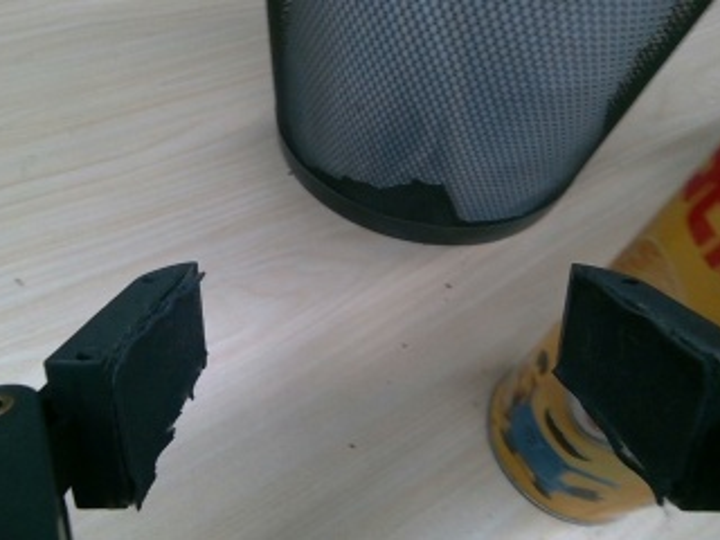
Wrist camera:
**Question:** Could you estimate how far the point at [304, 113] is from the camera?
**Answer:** 24.6 centimetres

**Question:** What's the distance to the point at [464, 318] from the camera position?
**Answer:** 24.3 centimetres

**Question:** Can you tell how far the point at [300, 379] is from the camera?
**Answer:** 21.4 centimetres

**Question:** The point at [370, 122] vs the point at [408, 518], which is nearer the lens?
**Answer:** The point at [408, 518]

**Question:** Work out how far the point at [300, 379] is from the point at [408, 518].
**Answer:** 7.1 centimetres

